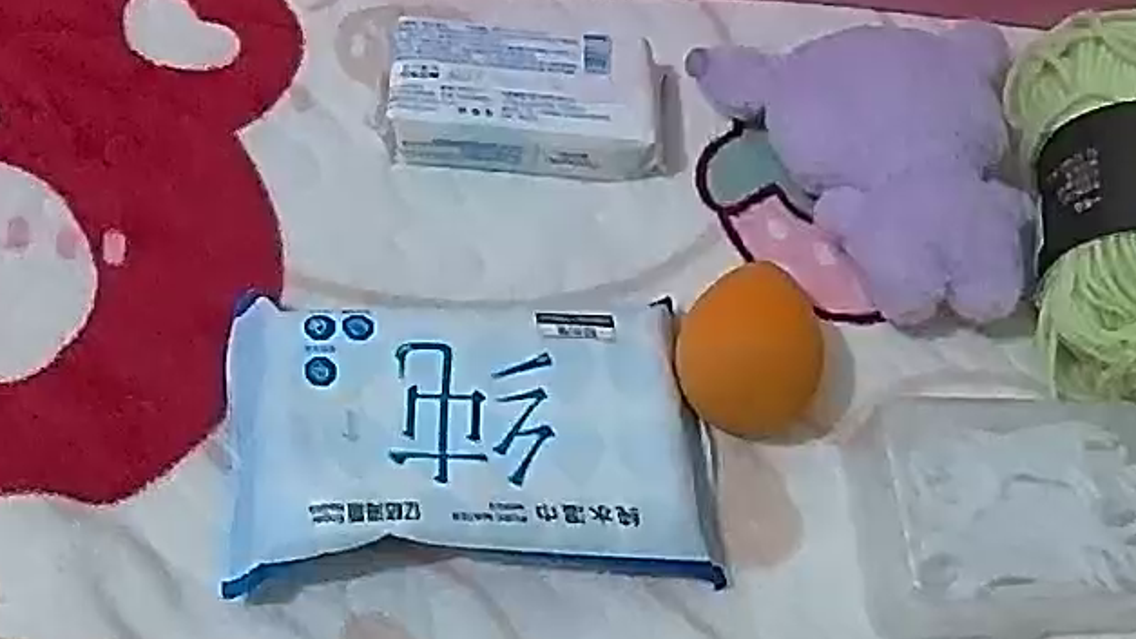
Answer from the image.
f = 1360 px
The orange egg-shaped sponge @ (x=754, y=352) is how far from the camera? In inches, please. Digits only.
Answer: 13.9
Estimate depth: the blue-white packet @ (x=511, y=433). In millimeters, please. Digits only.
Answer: 346
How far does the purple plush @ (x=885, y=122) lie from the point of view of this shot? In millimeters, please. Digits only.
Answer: 374
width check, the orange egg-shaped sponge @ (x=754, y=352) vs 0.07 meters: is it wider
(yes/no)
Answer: no
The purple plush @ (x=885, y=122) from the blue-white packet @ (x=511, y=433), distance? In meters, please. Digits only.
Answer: 0.150
